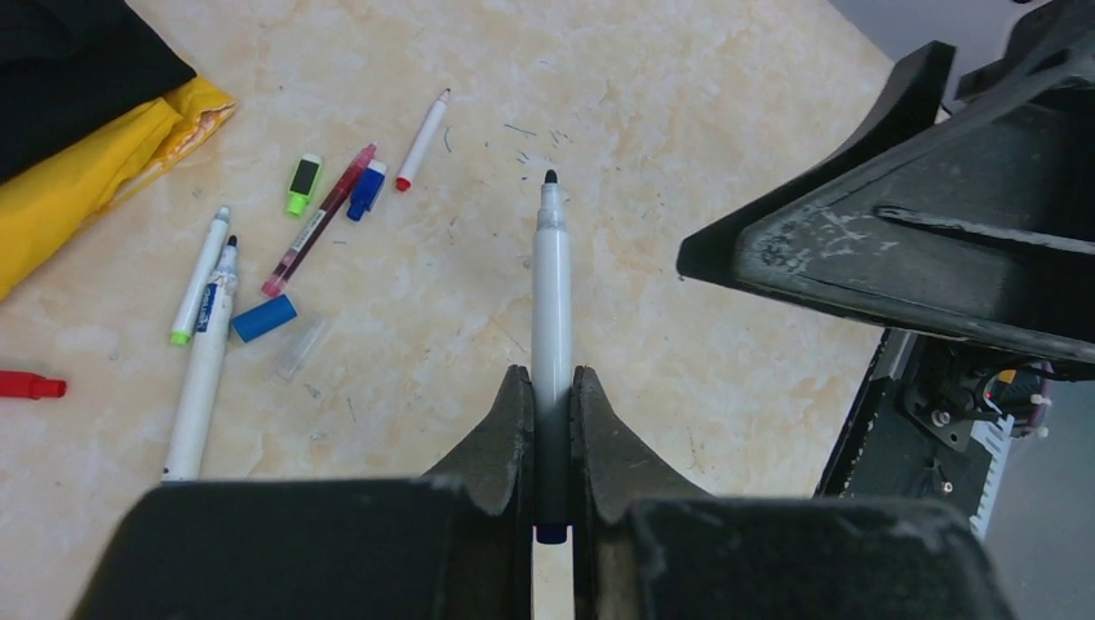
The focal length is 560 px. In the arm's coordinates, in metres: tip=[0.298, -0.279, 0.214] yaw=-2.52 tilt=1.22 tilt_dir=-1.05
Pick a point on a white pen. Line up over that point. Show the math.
White pen: pixel (552, 291)
Going straight down, the gripper lands at: (556, 382)
Gap right in the picture ≈ -0.009 m
Gap up in the picture ≈ 0.015 m
Picture right, in the arm's axes = (cos(yaw), sin(yaw)) = (cos(-2.52), sin(-2.52)) = (-0.813, -0.582)
Picture up, in the arm's axes = (-sin(yaw), cos(yaw)) = (0.582, -0.813)
Move = gap right · picture right + gap up · picture up = -0.009 · (-0.813, -0.582) + 0.015 · (0.582, -0.813) = (0.016, -0.007) m
New position = tip + move = (0.298, -0.279) + (0.016, -0.007) = (0.314, -0.286) m
Distance to move = √(0.016² + (-0.007)²) = 0.017 m
Lined up already (within 0.02 m)? 0.017 < 0.02, so yes
